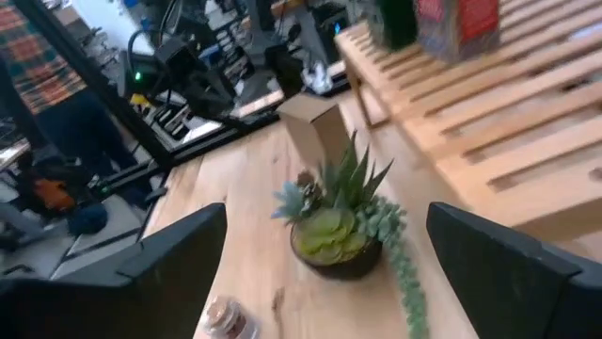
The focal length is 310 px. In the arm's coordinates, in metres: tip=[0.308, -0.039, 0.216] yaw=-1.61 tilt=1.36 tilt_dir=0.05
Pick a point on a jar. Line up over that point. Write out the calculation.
Jar: pixel (227, 321)
Going straight down, the gripper lands at: (370, 305)
Error right in the picture ≈ -0.163 m
Error up in the picture ≈ 0.089 m (measured in the arm's xy plane; from this camera angle, the point appears below the landing spot)
Picture right, in the arm's axes = (cos(yaw), sin(yaw)) = (cos(-1.61), sin(-1.61)) = (-0.039, -0.999)
Picture up, in the arm's axes = (-sin(yaw), cos(yaw)) = (0.999, -0.039)
Move = error right × picture right + error up × picture up = -0.163 × (-0.039, -0.999) + 0.089 × (0.999, -0.039) = (0.095, 0.159) m
Target = tip + move = (0.308, -0.039) + (0.095, 0.159) = (0.403, 0.120) m
Distance to move = √(0.095² + 0.159²) = 0.185 m
Lined up already (within 0.02 m)? 0.185 ≥ 0.02, so no
